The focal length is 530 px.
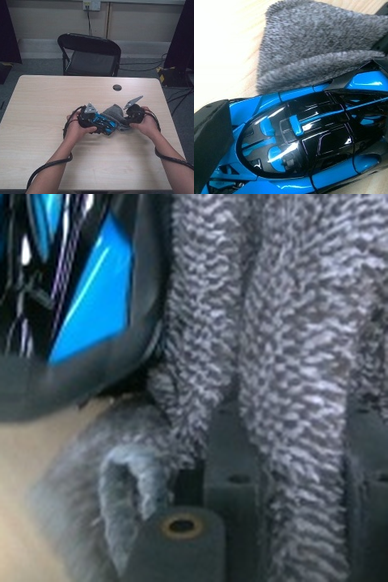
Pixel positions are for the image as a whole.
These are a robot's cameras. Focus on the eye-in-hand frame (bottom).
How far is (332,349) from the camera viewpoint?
0.078 meters

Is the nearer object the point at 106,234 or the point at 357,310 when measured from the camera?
the point at 357,310

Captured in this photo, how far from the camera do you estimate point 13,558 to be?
12.1cm

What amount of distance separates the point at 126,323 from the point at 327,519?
0.051m

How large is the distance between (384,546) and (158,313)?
0.051 metres

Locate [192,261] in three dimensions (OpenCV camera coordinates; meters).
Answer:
(0.000, -0.021, 0.092)

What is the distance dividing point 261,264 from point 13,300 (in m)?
0.051

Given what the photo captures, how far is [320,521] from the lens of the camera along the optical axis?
0.075 m

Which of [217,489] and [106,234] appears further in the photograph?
[106,234]

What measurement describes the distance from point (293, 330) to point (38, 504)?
7.3cm

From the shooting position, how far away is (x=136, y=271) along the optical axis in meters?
0.100

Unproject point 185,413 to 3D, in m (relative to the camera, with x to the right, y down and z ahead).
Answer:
(-0.001, 0.004, 0.089)

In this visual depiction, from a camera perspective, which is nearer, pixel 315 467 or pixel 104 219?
pixel 315 467

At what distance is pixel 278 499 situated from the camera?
0.077m

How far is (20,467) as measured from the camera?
0.127 meters

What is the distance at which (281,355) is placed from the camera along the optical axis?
8.0 cm

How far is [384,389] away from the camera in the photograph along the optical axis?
3.56 inches
